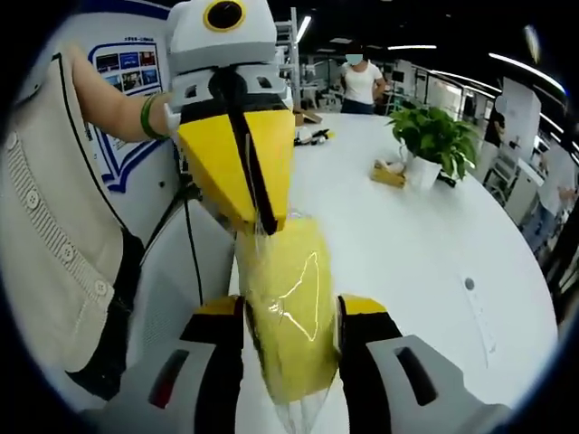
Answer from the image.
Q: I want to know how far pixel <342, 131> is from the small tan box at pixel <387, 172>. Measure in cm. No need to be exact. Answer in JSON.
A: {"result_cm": 64}
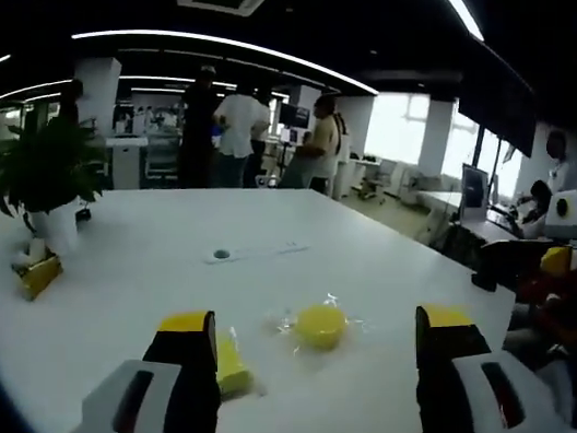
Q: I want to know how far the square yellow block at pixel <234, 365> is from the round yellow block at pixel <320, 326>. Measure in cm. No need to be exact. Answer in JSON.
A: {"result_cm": 15}
